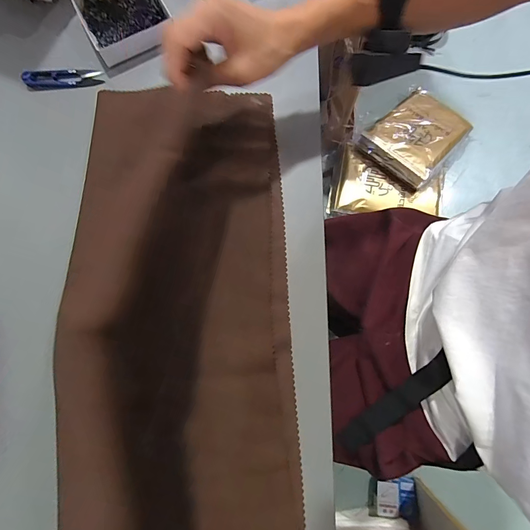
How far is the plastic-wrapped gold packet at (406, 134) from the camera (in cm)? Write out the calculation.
Endpoints: (442, 103), (385, 172)
True size ≈ 29.6 cm
Apparent size = √((442 − 385)² + (172 − 103)²) = 89 px
Focal length ≈ 320 px
Depth = focal length × true size ÷ apparent size = 320 × 29.6 ÷ 89 = 106.4 cm
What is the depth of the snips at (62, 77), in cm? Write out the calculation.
Endpoints: (20, 77), (103, 74)
True size ≈ 10.9 cm
Apparent size = √((103 − 20)² + (77 − 74)²) = 83 px
Depth = focal length × true size ÷ apparent size = 320 × 10.9 ÷ 83 = 42.0 cm
